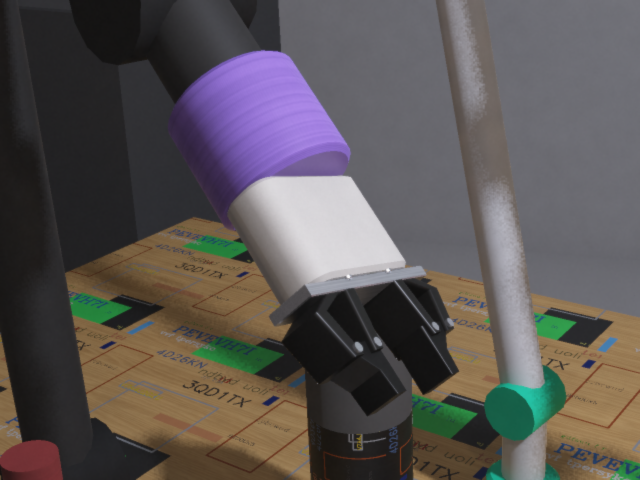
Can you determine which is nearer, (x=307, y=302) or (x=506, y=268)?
(x=307, y=302)

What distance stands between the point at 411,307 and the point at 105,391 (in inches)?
32.07

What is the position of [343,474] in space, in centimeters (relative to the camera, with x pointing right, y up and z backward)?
(1.9, -19.0, -83.4)

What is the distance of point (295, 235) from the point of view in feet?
1.446

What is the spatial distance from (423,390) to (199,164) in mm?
147

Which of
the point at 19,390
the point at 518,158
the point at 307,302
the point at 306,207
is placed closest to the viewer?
the point at 307,302

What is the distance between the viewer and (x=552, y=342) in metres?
1.287

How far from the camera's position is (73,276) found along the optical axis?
5.111 feet

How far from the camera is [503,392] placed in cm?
91.4

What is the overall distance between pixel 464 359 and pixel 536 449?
32.5cm

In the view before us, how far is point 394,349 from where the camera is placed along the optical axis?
1.588 feet

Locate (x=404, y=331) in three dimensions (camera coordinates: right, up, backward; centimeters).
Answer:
(3.9, -4.3, -48.0)

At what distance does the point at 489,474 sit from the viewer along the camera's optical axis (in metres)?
0.968

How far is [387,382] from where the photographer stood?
1.402 feet

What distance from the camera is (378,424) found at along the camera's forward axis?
0.817m

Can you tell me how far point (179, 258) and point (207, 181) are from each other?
1.148 m

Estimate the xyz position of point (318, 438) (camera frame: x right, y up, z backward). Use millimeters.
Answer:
(-1, -162, -838)

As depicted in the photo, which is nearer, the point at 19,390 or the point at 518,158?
the point at 19,390

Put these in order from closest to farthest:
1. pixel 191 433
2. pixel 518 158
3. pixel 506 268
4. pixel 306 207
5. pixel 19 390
pixel 306 207, pixel 19 390, pixel 506 268, pixel 191 433, pixel 518 158

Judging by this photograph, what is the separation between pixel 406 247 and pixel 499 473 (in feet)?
9.519

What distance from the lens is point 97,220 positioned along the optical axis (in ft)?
6.286

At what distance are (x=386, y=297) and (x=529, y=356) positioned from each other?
1.513ft
